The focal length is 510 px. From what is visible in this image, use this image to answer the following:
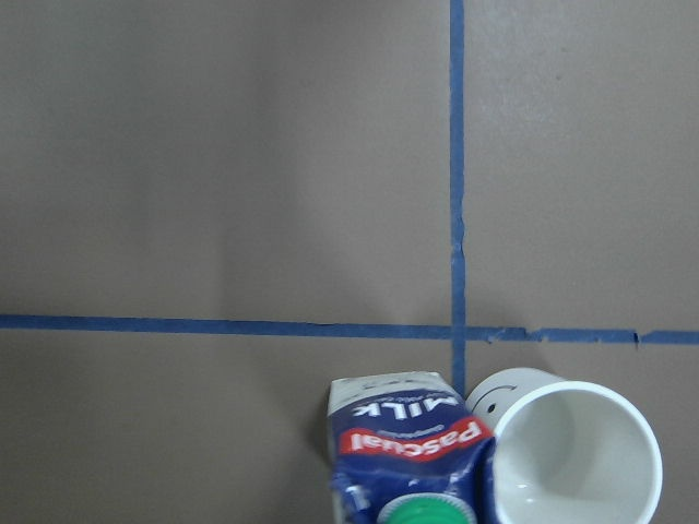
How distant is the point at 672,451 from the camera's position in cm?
35.7

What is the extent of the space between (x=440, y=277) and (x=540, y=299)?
7.3cm

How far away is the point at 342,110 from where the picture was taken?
14.59 inches

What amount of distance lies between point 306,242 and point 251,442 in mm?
146

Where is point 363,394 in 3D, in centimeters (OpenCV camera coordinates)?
(0.8, 7.9, 31.0)

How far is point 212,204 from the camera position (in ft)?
1.201

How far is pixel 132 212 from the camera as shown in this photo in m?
0.365

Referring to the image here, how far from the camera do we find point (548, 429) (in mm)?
346

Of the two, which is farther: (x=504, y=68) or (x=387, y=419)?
(x=504, y=68)

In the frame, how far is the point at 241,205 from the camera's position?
0.366 metres

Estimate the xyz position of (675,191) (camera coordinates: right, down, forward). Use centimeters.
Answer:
(23.6, -5.3, 36.8)

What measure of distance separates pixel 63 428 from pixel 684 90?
51.0cm

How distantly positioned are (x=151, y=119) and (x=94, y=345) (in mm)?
167

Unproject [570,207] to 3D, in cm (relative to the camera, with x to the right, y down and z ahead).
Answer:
(15.9, -4.1, 36.7)

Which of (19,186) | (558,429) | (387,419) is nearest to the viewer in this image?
(387,419)

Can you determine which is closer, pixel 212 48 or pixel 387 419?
pixel 387 419

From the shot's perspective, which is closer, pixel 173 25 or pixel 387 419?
pixel 387 419

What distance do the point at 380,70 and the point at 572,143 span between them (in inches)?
5.91

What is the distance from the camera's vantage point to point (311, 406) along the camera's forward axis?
35.7 centimetres

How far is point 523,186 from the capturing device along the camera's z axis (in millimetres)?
368

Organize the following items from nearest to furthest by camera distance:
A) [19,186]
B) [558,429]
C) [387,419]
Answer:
[387,419] → [558,429] → [19,186]

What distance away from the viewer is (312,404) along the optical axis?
357 mm

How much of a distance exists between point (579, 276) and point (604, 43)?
175 millimetres
